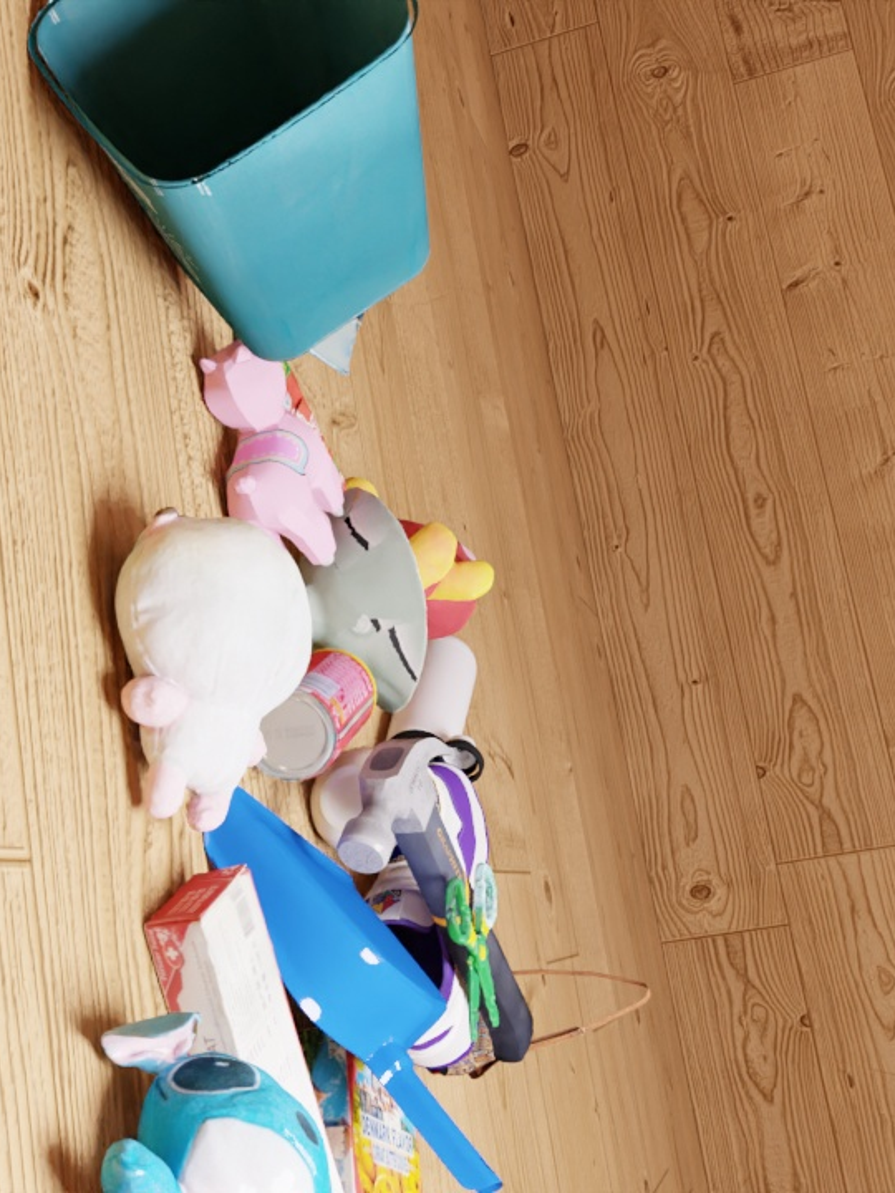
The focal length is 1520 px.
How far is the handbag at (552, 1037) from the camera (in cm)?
126.0
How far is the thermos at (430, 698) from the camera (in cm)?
138.1
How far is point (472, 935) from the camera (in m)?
1.07
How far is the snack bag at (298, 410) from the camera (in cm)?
121.1
